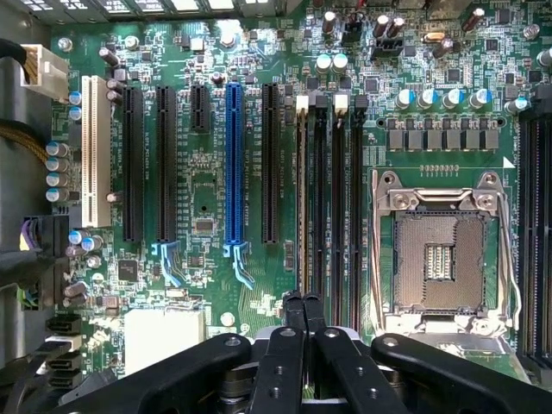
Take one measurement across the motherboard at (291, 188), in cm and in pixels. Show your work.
Physical size ~ 27.3 cm
Endpoints: (53, 187), (526, 190)
Size in pixels = sqrt((526 - 53)**2 + (190 - 187)**2) = 473 px
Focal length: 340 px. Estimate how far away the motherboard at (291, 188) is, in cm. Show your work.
Depth = focal length * physical size / size in pixels = 340 * 27.3 / 473 = 19.6 cm
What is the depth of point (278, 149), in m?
0.195
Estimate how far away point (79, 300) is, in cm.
20.3
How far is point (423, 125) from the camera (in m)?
0.192
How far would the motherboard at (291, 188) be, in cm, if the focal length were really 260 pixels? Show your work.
Depth = focal length * physical size / size in pixels = 260 * 27.3 / 473 = 15.0 cm
